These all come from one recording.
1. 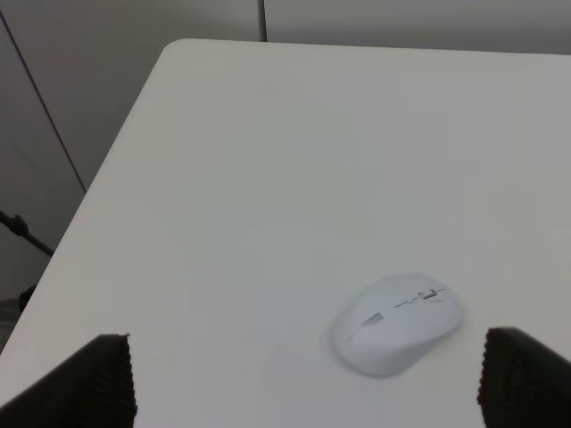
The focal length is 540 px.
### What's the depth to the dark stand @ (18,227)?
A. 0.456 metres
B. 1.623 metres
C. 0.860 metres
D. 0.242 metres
C

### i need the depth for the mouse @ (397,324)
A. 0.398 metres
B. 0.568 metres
A

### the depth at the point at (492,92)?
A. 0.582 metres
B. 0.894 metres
A

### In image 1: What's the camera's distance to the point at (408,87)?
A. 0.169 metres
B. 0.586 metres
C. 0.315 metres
B

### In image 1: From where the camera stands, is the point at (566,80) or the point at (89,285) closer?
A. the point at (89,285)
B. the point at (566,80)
A

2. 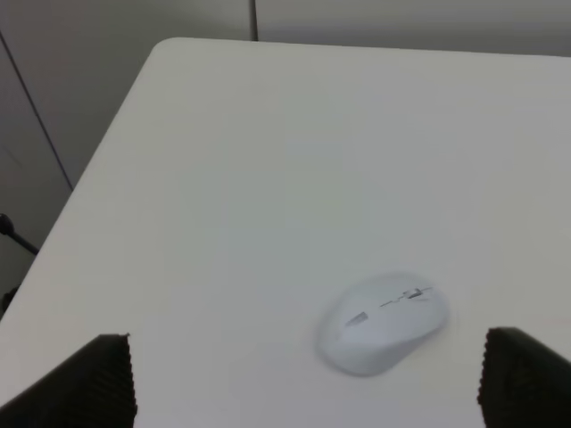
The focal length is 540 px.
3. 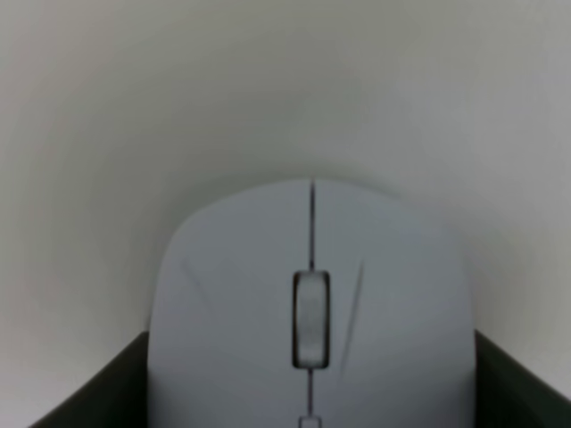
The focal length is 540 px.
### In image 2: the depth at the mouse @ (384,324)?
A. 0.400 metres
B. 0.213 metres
A

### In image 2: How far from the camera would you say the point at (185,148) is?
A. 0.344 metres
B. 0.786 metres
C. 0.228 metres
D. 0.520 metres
D

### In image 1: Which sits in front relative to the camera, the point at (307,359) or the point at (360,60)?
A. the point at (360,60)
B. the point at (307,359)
B

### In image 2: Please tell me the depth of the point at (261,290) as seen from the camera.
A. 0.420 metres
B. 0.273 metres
A

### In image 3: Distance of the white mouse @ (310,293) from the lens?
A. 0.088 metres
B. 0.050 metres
A

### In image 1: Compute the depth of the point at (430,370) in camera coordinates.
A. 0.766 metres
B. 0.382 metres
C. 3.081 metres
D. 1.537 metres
B

